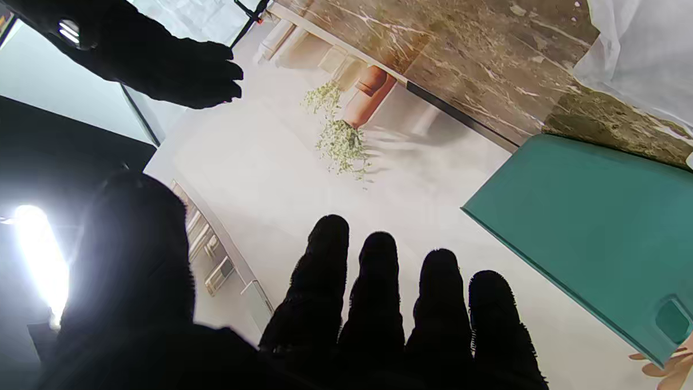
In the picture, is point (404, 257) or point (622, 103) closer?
point (622, 103)

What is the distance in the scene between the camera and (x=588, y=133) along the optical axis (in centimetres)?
32.3

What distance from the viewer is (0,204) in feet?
8.336

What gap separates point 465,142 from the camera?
0.653 meters

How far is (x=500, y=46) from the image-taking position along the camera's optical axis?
301 millimetres

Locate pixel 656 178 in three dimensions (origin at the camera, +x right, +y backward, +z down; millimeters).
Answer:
(279, -271, -15)

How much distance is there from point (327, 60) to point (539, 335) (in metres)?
0.820

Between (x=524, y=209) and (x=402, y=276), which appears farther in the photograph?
(x=402, y=276)

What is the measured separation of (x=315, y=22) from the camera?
30.73 inches

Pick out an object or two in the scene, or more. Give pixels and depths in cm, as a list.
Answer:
- container (600, 238): 28.1 cm
- white glove (652, 50): 18.3 cm

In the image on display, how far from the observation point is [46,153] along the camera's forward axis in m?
2.830

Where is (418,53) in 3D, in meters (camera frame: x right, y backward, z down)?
(0.112, -0.480, -0.218)

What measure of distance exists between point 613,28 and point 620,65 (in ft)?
0.109

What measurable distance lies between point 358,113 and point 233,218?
501 millimetres

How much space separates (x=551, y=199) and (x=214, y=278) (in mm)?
907

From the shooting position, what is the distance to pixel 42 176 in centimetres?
276.0

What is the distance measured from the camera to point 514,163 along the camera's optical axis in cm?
40.1

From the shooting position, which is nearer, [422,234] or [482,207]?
[482,207]
